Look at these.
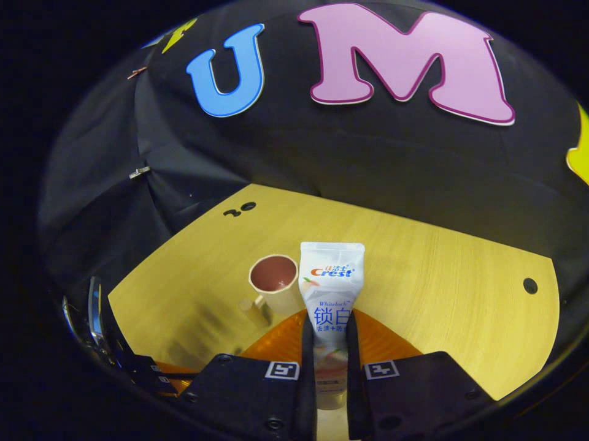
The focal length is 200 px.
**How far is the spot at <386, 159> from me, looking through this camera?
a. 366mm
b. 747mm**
a.

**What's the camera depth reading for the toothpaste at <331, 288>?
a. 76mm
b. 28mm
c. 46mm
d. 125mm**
d.

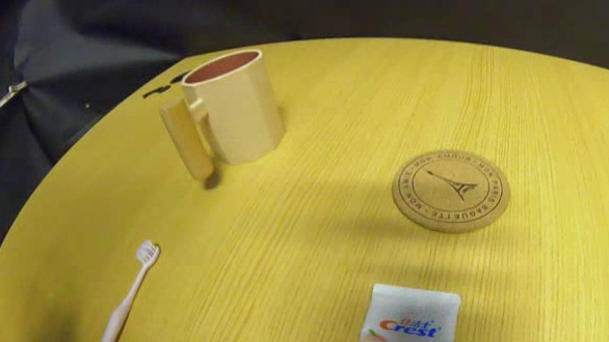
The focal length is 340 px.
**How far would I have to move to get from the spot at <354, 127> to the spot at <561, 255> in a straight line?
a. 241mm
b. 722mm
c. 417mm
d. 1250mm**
a.

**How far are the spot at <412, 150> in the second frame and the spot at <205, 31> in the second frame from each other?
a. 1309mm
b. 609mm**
b.

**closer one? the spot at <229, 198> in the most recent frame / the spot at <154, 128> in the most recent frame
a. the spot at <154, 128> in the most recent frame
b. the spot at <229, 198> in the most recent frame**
b.

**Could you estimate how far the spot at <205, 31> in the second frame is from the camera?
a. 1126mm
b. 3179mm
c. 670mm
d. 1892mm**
c.

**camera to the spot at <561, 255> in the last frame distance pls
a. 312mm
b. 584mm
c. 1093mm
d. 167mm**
d.

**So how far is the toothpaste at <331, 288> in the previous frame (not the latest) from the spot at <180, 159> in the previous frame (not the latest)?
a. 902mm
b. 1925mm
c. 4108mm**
a.

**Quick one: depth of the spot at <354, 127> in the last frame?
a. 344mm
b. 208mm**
a.

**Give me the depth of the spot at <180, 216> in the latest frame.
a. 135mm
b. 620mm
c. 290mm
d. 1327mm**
c.

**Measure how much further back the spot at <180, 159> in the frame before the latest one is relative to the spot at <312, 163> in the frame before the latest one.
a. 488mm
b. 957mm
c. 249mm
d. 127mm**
c.

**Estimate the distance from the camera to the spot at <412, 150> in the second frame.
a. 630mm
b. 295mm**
b.

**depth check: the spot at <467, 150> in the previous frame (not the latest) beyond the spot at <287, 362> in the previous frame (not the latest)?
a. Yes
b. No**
a.

